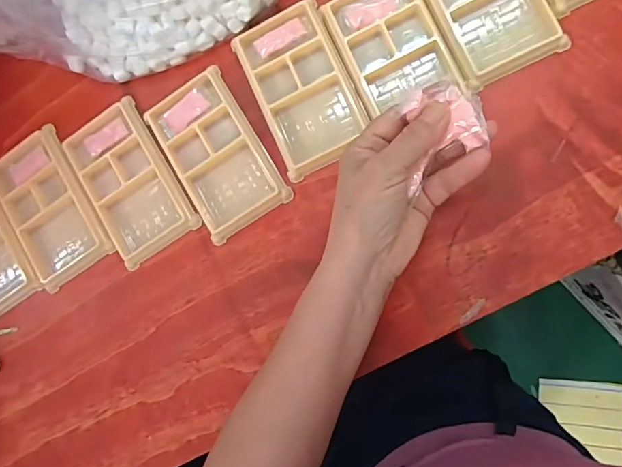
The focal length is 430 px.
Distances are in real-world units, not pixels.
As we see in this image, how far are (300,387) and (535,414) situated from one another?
0.289 meters

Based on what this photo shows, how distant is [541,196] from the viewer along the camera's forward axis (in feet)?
1.091

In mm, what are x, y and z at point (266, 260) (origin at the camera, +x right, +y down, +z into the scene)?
(-39, 23, 368)

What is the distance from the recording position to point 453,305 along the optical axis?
0.340 m

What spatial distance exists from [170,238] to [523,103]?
1.026 feet

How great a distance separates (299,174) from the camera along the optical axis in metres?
0.365

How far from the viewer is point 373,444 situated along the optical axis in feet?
1.349

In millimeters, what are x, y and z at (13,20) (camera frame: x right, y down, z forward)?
(-260, -186, 379)

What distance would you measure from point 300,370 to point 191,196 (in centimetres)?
18.7

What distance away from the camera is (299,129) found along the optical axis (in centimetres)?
37.0

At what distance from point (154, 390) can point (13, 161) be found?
252 millimetres

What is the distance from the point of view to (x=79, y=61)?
1.292 feet

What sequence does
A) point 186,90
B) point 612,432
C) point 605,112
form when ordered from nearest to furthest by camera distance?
point 605,112
point 186,90
point 612,432

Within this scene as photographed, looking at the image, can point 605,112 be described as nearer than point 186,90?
Yes

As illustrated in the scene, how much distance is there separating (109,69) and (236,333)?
0.858 ft

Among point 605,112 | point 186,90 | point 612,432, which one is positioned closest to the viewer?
point 605,112

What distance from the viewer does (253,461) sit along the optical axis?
0.274m

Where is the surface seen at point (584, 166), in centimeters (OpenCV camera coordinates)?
(20.8, -5.1, 32.7)

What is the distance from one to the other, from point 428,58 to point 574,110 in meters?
0.119

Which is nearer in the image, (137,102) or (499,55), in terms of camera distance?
(499,55)

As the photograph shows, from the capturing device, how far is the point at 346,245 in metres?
0.268

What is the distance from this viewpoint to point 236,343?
369 mm
